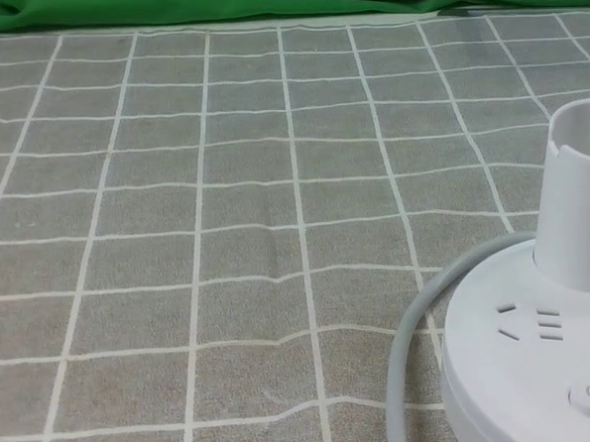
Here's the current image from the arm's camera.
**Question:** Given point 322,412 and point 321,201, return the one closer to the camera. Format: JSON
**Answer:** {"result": "point 322,412"}

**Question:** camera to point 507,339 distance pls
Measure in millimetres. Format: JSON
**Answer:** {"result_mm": 315}

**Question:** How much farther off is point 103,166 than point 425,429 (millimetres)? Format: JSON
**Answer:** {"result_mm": 157}

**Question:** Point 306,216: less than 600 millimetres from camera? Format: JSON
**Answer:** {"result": true}

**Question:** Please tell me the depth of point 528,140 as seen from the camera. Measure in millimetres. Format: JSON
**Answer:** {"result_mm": 472}

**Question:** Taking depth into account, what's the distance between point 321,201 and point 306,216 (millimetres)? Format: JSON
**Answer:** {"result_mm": 15}

